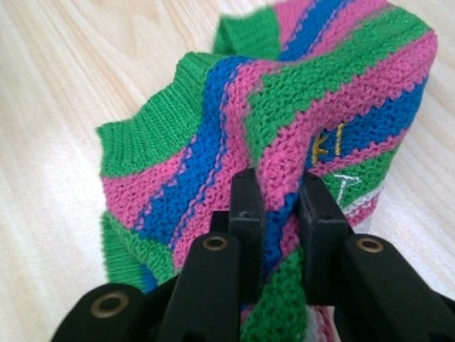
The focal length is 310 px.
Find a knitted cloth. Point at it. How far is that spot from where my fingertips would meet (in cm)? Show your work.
Where the fingertips would meet: pixel (267, 189), depth ≈ 11.2 cm
Knitted cloth: pixel (292, 103), depth ≈ 9.6 cm
Ahead = object depth - fingertip depth = 9.6 - 11.2 = -1.6 cm
Right of the fingertips ≈ 0.6 cm
Down from the fingertips ≈ -2.7 cm
Total distance = sqrt(ahead^2 + right^2 + down^2) = sqrt((-1.6)^2 + 0.6^2 + (-2.7)^2) = 3.2 cm
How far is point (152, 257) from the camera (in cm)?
11.9
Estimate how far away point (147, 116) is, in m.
0.152
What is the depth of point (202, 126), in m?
0.139
